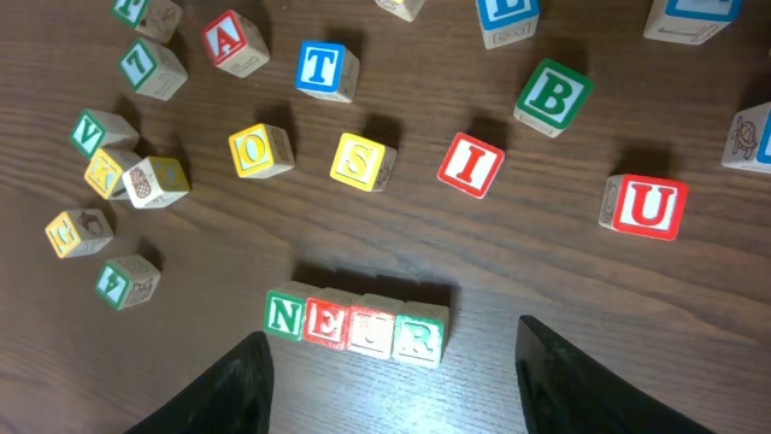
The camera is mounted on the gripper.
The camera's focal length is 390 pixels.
1. When pixel columns are numbered from the right, which object has the smaller column index, the block near column 643, row 200 or the yellow cube near column 363, row 166?
The block
2. Suppose the robot picks up the block near column 643, row 200, then the red-edged cube near column 472, row 163. Which way does its hand move between the picks, left or right?
Left
